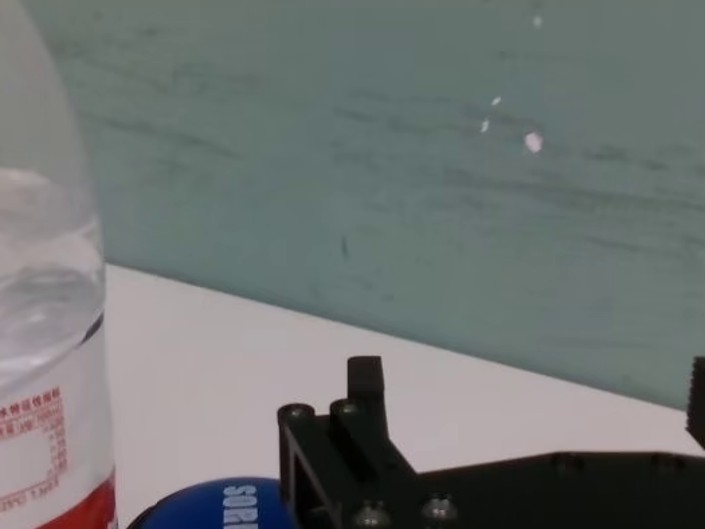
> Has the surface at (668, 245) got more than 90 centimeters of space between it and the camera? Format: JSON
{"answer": false}
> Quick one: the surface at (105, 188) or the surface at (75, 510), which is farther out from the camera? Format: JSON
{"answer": "surface at (105, 188)"}
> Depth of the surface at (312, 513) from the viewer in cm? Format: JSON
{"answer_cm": 13.6}
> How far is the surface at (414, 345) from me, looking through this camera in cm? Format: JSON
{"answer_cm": 46.9}
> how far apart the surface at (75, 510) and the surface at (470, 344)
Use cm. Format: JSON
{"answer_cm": 31.9}
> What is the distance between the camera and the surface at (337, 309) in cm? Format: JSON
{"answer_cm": 50.1}
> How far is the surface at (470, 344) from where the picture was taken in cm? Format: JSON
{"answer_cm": 46.5}
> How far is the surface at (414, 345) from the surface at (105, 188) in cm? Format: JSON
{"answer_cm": 25.0}
